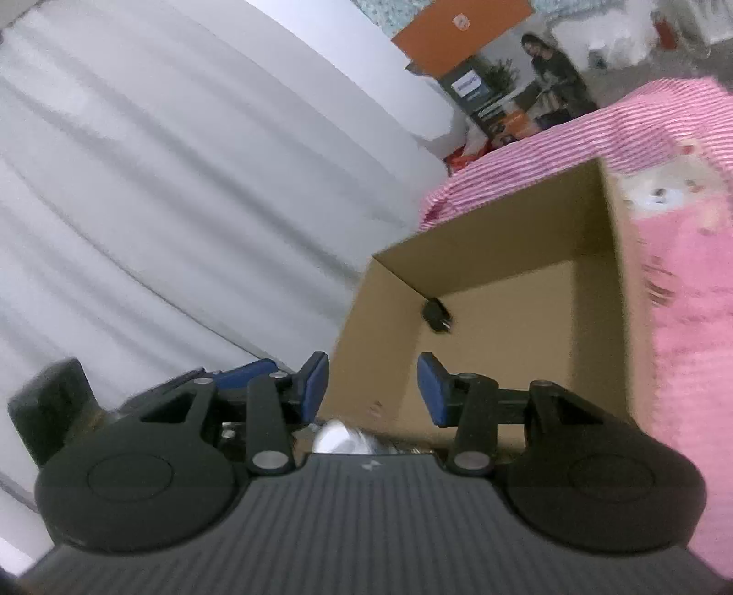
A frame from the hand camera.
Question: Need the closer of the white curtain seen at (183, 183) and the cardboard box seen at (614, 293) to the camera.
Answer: The cardboard box, by the look of it.

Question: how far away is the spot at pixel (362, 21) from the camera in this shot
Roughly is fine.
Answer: Roughly 132 cm from the viewpoint.

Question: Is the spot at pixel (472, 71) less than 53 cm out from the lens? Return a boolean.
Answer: False

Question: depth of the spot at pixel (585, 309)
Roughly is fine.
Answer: 26 cm.

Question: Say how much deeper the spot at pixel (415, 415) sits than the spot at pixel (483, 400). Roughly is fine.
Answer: Roughly 27 cm farther from the camera.

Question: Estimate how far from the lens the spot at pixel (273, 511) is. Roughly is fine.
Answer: 4 cm.

